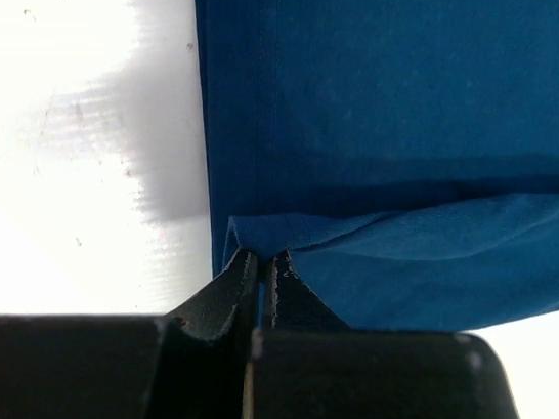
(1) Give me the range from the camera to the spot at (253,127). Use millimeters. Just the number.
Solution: 154
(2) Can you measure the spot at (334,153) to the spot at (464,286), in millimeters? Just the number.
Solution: 113
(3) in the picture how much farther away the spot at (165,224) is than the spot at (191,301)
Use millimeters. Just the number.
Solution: 76
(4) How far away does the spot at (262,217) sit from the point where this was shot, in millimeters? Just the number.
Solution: 164
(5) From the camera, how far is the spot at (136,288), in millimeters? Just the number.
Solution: 175
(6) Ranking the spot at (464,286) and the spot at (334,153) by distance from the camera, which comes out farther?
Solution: spot at (464,286)
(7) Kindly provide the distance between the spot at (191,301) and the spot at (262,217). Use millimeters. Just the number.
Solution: 78
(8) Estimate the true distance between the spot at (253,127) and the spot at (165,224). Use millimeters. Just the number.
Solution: 54
